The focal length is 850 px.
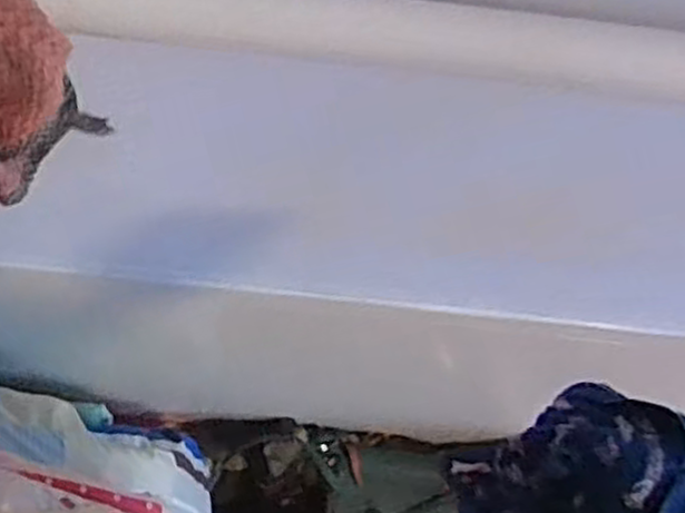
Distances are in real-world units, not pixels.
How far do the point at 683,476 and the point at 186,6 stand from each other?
0.326 metres

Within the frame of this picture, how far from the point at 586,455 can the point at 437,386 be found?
0.918 m

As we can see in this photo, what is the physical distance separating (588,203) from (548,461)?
67.1 cm

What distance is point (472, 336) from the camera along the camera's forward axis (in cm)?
135.0

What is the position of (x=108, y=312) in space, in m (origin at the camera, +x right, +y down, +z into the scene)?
(-0.322, 0.076, 1.131)

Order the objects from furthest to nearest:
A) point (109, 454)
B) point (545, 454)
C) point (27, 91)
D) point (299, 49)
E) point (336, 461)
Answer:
point (336, 461)
point (109, 454)
point (545, 454)
point (299, 49)
point (27, 91)

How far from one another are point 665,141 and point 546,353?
429mm

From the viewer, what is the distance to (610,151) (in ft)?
3.398

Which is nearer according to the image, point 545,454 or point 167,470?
point 545,454

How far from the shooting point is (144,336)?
1.176m

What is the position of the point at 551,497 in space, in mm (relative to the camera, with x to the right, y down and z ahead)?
(102, 124, 466)

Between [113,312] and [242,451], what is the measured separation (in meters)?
0.277

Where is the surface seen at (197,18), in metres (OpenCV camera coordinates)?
(-0.067, -0.108, 0.384)

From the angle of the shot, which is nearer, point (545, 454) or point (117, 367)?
point (545, 454)

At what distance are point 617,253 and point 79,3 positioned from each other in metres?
0.876

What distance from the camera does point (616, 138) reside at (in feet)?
3.363

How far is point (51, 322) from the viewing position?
1.068 meters

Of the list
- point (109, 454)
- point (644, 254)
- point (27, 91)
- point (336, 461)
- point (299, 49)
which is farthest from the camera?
point (336, 461)

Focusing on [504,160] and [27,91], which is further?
[504,160]

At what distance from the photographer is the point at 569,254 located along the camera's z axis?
45.17 inches

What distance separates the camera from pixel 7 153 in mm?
354

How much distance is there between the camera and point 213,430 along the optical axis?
47.61 inches

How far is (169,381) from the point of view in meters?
1.201
